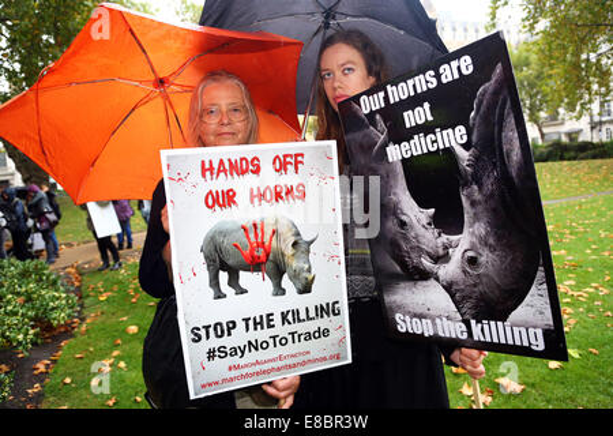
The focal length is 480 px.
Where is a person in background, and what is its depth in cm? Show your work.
Position in the image: (369, 338)
Edge pixels: (337, 33), (388, 406)
Span in pixels = sqrt((388 - 337)^2 + (406 - 33)^2) = 376 px
Actual span ≈ 108.9 cm
Depth = focal length * actual span / span in pixels = 480 * 108.9 / 376 = 139.0 cm
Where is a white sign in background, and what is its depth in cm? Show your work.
Position in the image: (258, 314)
Edge pixels: (252, 147), (263, 382)
Span in pixels = sqrt((263 - 252)^2 + (382 - 147)^2) = 235 px
Actual span ≈ 58.0 cm
Depth = focal length * actual span / span in pixels = 480 * 58.0 / 235 = 118.5 cm
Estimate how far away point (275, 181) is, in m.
1.196
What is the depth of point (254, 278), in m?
1.189
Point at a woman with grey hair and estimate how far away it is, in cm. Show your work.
Position in the image: (155, 270)
Edge pixels: (175, 406), (215, 71)
Span in pixels = sqrt((215 - 175)^2 + (406 - 71)^2) = 337 px
Actual span ≈ 100.2 cm
Depth = focal length * actual span / span in pixels = 480 * 100.2 / 337 = 142.7 cm
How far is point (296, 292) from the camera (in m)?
1.202
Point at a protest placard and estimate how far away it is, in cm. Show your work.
Position in the image: (457, 205)
Edge pixels: (424, 68), (492, 349)
Span in pixels = sqrt((492 - 424)^2 + (349 - 68)^2) = 289 px
Actual span ≈ 67.3 cm
Depth = focal length * actual span / span in pixels = 480 * 67.3 / 289 = 111.8 cm
